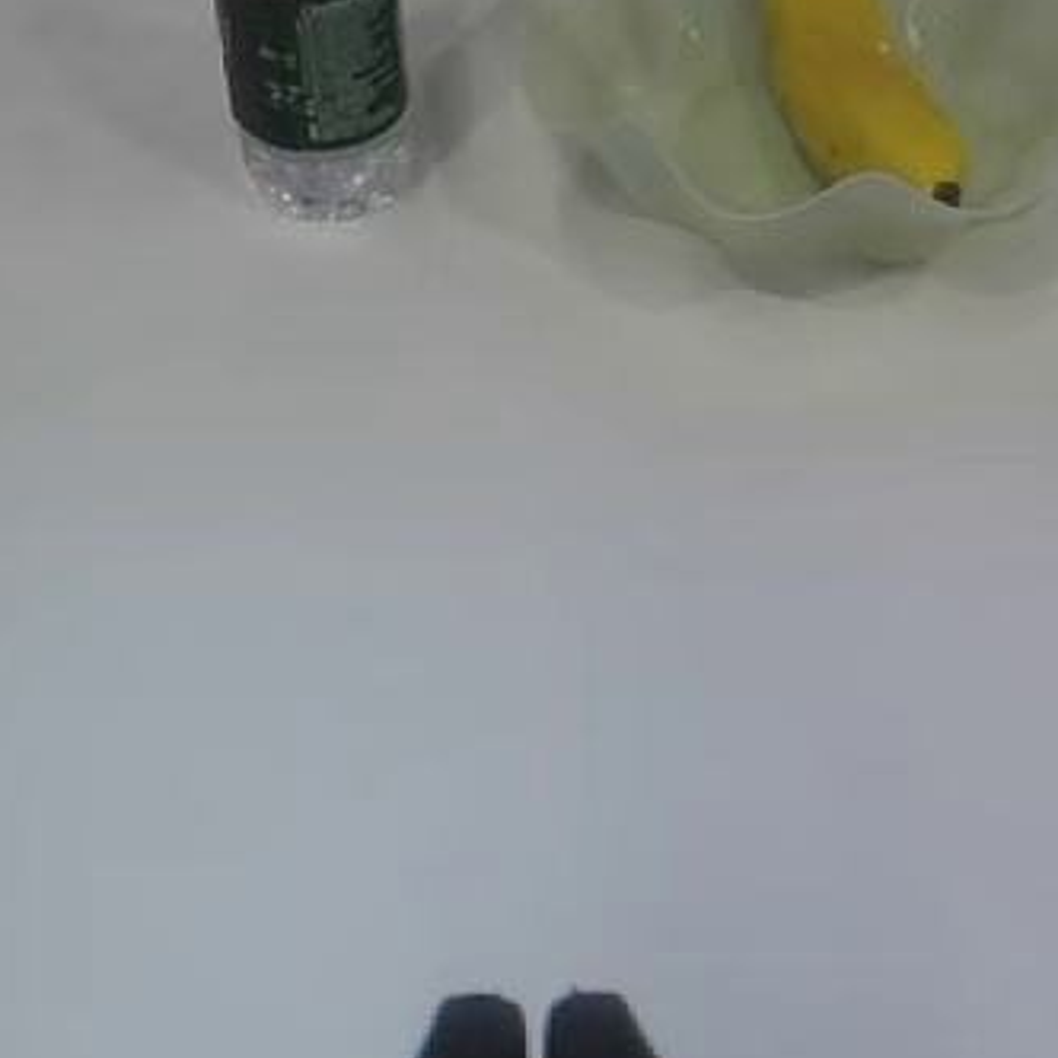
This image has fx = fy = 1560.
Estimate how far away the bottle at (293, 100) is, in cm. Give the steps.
Actual span ≈ 5.6 cm
Endpoints: (232, 106), (407, 91)
Apparent span = √((407 − 232)² + (106 − 91)²) = 176 px
Depth = focal length × actual span / apparent span = 1560 × 5.6 / 176 = 49.6 cm
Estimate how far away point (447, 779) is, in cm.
39.2
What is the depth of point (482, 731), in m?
0.401
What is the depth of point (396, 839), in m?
0.383
